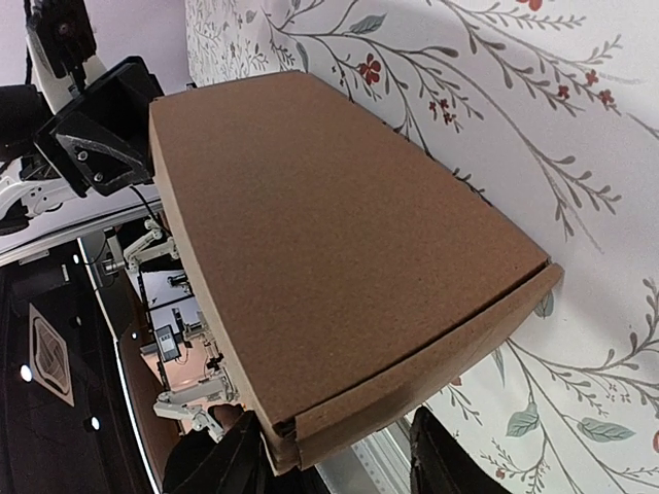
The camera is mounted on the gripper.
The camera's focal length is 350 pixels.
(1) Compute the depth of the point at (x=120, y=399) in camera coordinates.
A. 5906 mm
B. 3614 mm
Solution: B. 3614 mm
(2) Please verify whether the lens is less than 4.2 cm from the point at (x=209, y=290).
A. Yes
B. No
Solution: B. No
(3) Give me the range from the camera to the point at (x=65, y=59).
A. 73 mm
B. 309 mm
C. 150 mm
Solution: C. 150 mm
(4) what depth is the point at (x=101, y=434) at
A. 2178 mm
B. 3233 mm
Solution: B. 3233 mm
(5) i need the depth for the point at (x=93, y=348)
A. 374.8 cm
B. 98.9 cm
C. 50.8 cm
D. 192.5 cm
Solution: A. 374.8 cm
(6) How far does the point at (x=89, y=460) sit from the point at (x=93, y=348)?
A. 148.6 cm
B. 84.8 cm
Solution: A. 148.6 cm
